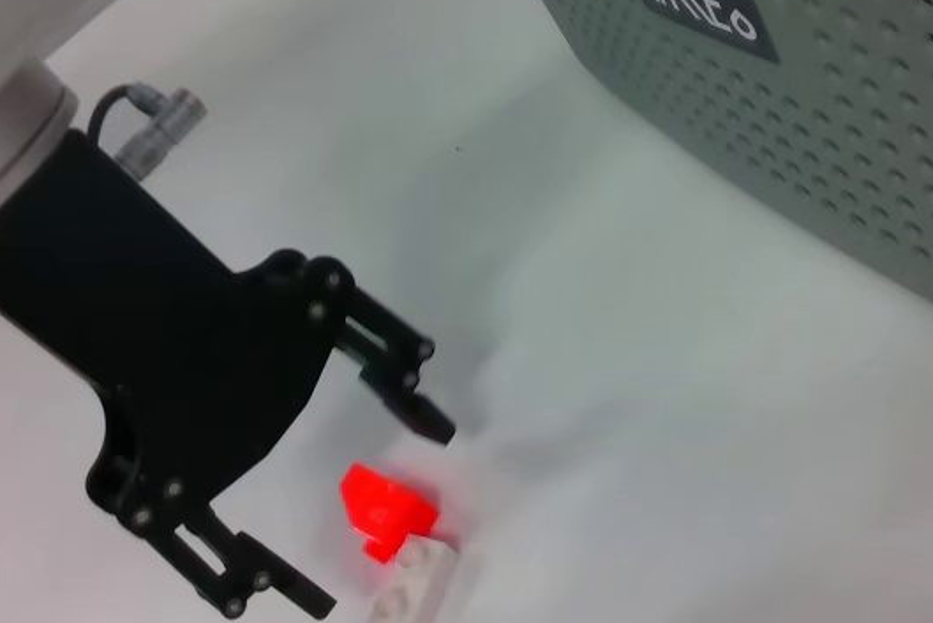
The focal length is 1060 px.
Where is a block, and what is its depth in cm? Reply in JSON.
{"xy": [392, 512], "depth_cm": 34.0}
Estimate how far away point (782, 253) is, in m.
0.34
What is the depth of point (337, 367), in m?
0.41
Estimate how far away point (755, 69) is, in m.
0.28
